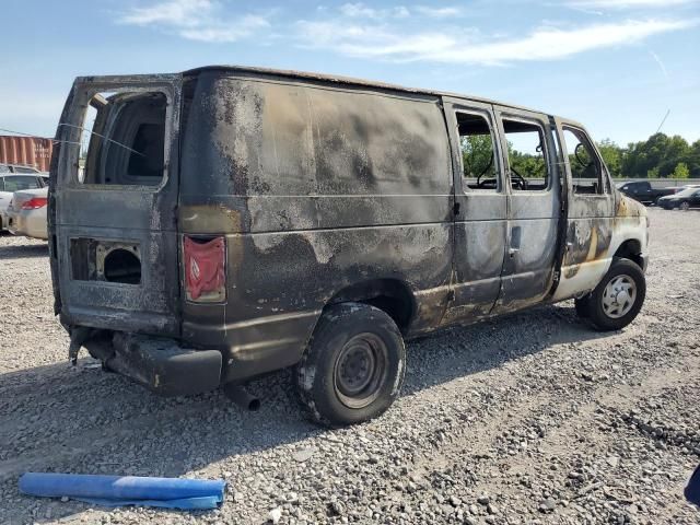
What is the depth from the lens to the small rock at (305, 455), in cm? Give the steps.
Edge pixels: (293, 458), (314, 452)
Actual size across the view ≈ 13.0 cm
Size in the image = √((314 − 293)² + (458 − 452)²) = 22 px
Focal length ≈ 560 px
Depth = focal length × actual size / size in the image = 560 × 13.0 / 22 = 330.9 cm
